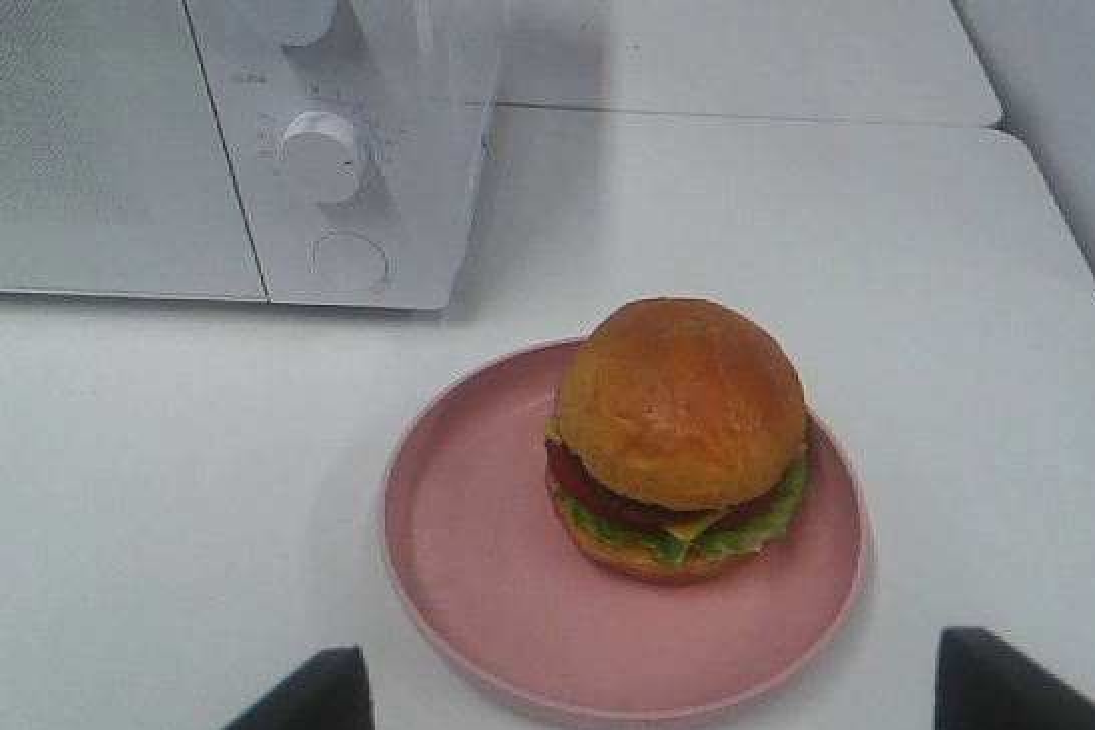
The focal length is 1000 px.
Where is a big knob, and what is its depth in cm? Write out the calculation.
Pixel: (323, 155)
Opposite edges: (299, 185), (351, 124)
Span in pixels = sqrt((351 - 299)^2 + (185 - 124)^2) = 80 px
True span ≈ 3.6 cm
Depth = focal length * true span / span in pixels = 1000 * 3.6 / 80 = 45.0 cm
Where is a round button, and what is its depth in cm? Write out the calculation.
Pixel: (349, 259)
Opposite edges: (313, 261), (386, 261)
Span in pixels = 386 - 313 = 73 px
True span ≈ 3.6 cm
Depth = focal length * true span / span in pixels = 1000 * 3.6 / 73 = 49.3 cm
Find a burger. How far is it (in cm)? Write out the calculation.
Pixel: (674, 442)
Opposite edges: (675, 299), (675, 582)
Span in pixels = 582 - 299 = 283 px
True span ≈ 11.4 cm
Depth = focal length * true span / span in pixels = 1000 * 11.4 / 283 = 40.3 cm
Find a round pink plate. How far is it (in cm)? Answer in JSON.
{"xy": [576, 642], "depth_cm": 40.2}
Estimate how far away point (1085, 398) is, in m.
0.533
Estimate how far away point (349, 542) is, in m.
0.438
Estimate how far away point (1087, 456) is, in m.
0.502
